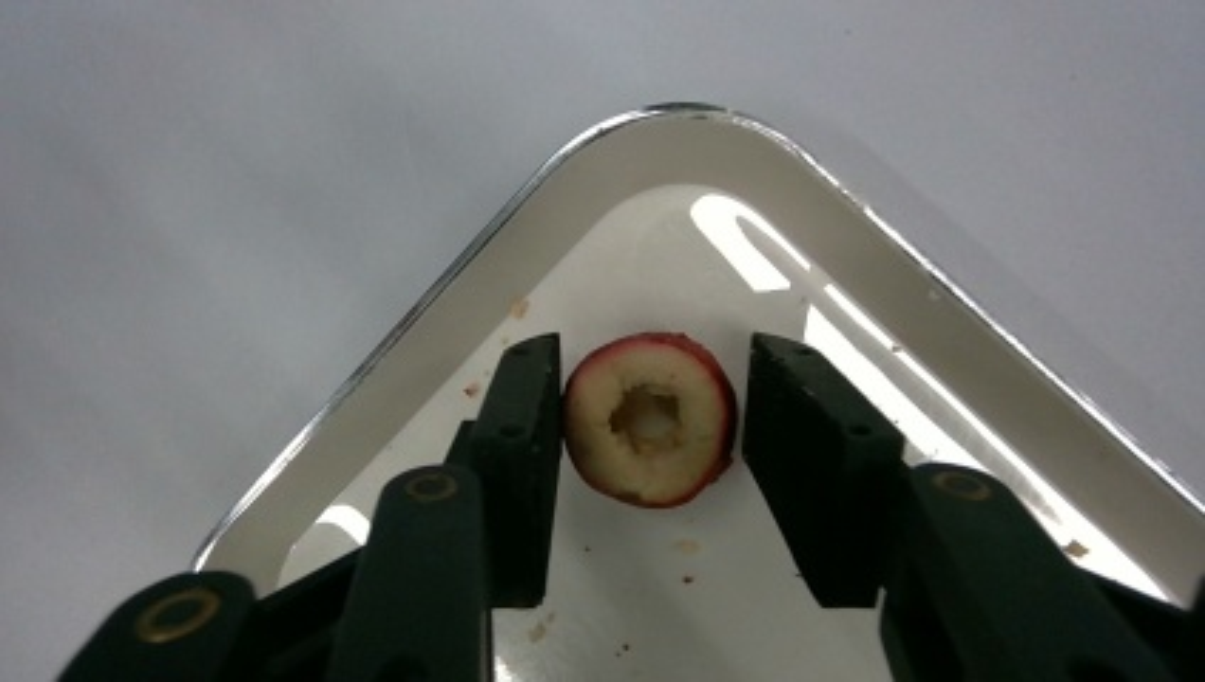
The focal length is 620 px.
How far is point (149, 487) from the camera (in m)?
0.14
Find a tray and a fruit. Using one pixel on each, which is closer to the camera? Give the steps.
Tray: at (683, 228), depth ≈ 11.8 cm
Fruit: at (649, 399), depth ≈ 9.5 cm
Compare the depths: 9.5 < 11.8
Answer: fruit
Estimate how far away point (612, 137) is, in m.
0.10
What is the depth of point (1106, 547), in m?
0.10
